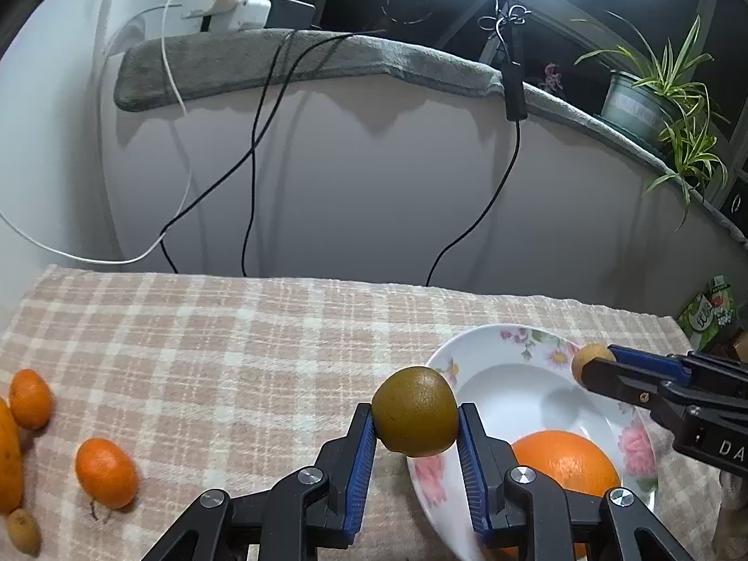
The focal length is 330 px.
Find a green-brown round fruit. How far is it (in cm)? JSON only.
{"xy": [415, 412], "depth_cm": 10.5}
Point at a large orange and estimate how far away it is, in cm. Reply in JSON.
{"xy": [566, 463], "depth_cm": 11.3}
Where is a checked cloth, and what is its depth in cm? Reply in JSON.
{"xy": [235, 347], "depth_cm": 19.1}
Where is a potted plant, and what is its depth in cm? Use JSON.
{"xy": [639, 100], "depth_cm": 34.2}
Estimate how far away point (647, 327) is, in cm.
36.5
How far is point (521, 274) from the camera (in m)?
0.51
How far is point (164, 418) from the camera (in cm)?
14.4
